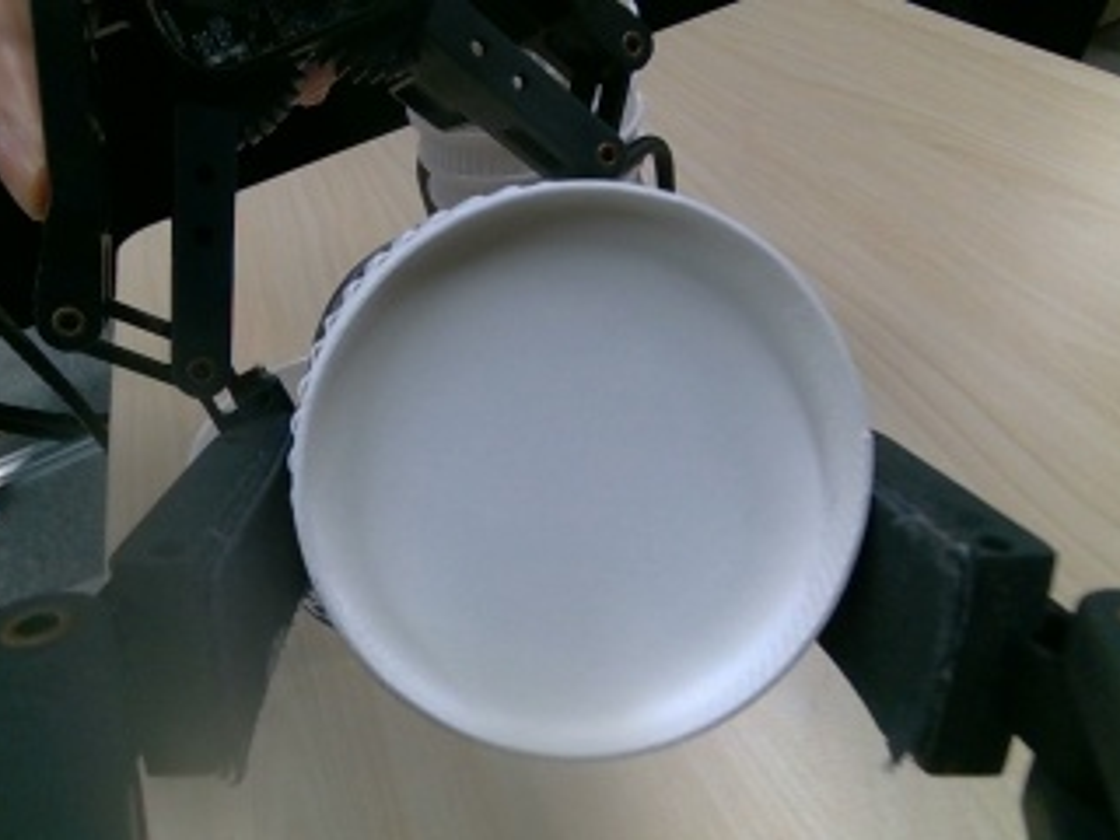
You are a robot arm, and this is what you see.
Width of the paper cup at (x=582, y=456) please. Round it. Write numbers in words.
Two inches.
Where along the depth axis is the paper cup at (x=582, y=456), counting from the camera? Round it. Write numbers in words.
Three inches.
